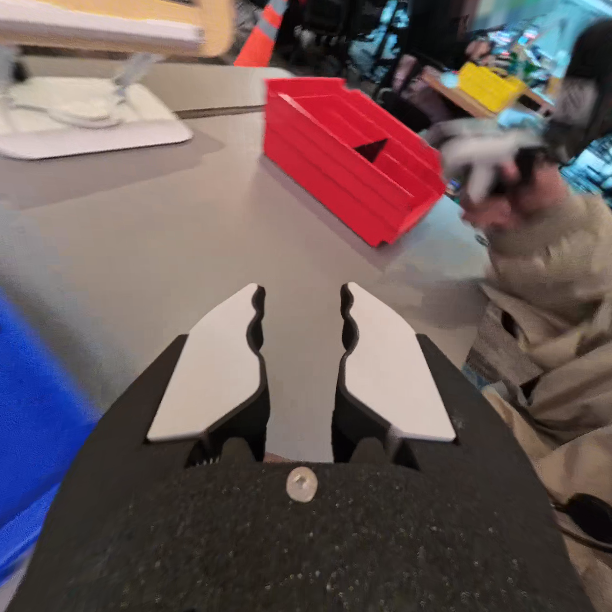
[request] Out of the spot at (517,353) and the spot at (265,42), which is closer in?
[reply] the spot at (517,353)
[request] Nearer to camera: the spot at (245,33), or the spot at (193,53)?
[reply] the spot at (193,53)
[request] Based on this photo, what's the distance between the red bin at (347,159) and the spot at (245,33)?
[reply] approx. 374.2 cm
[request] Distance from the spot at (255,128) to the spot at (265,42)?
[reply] approx. 170.5 cm
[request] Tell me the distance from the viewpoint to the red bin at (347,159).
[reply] approx. 35.2 cm
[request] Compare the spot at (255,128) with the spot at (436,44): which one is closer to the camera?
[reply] the spot at (255,128)
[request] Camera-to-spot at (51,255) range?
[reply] approx. 24.3 cm
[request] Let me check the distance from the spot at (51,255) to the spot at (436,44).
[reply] approx. 217.2 cm
